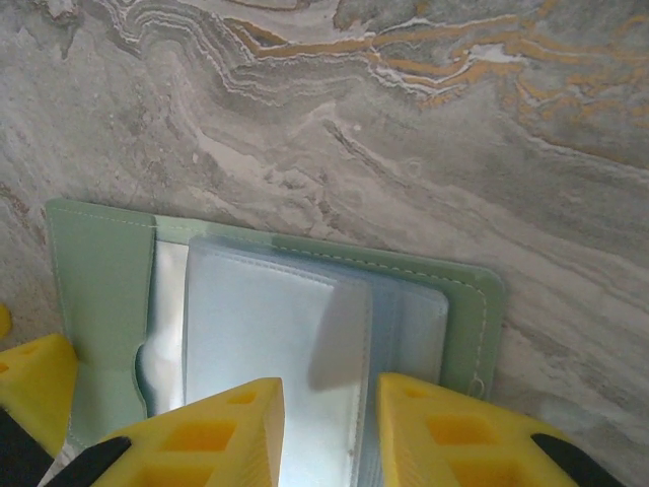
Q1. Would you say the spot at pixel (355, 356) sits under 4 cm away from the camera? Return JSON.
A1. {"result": false}

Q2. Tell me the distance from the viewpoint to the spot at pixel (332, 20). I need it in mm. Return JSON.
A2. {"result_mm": 94}

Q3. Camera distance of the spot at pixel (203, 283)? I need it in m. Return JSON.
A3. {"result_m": 0.120}

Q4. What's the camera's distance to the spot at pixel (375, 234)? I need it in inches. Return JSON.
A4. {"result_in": 3.8}

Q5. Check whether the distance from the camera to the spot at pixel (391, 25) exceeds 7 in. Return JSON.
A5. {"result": false}

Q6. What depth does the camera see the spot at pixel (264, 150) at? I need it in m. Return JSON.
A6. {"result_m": 0.108}

